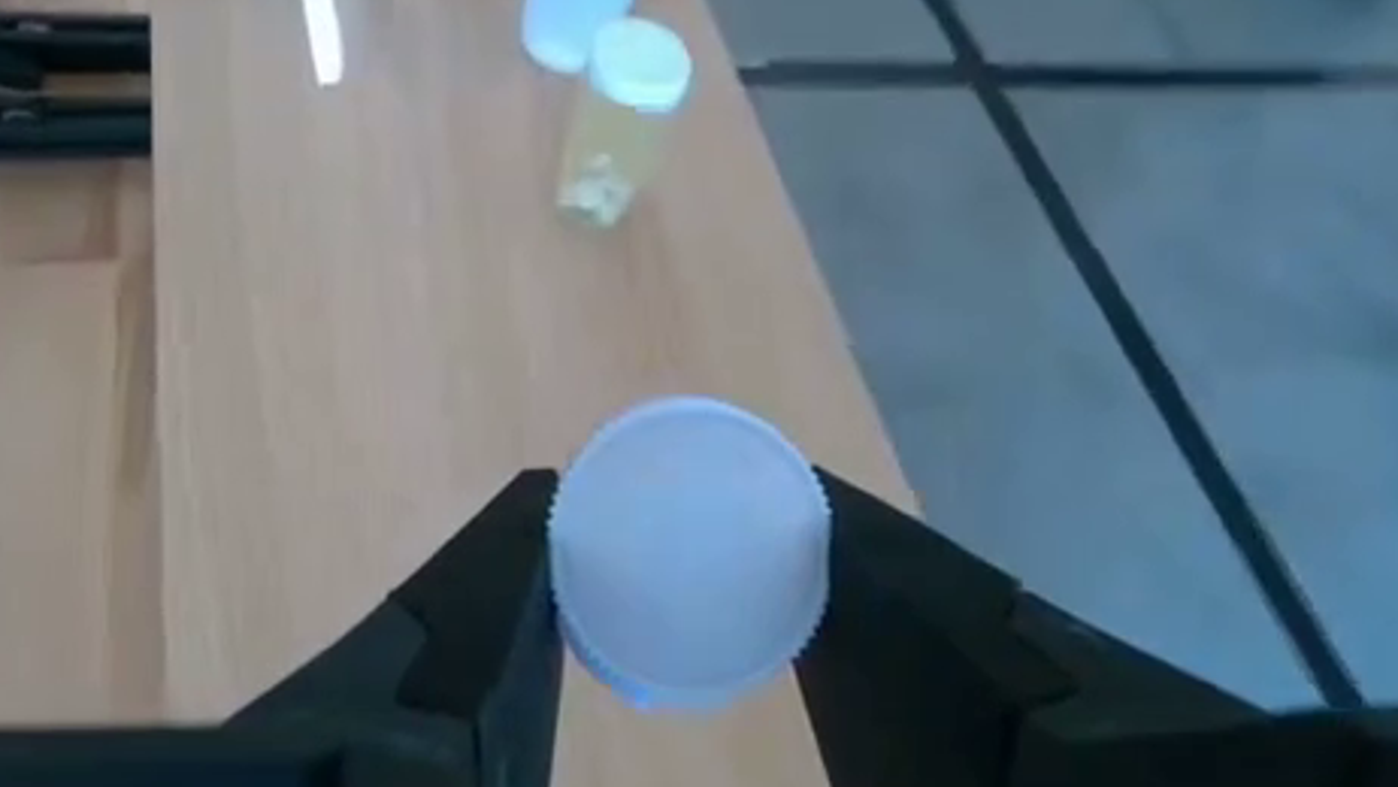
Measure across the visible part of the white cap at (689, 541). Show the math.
Actual size ~ 2.9 cm
Endpoints: (689, 395), (689, 709)
Size in pixels = 709 - 395 = 314 px
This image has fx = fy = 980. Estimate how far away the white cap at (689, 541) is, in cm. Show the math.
Depth = focal length * actual size / size in pixels = 980 * 2.9 / 314 = 9.1 cm
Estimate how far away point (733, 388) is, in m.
0.28
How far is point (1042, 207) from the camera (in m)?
1.86
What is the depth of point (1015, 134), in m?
1.96
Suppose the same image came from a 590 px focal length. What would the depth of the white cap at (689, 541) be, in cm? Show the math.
Depth = focal length * actual size / size in pixels = 590 * 2.9 / 314 = 5.4 cm
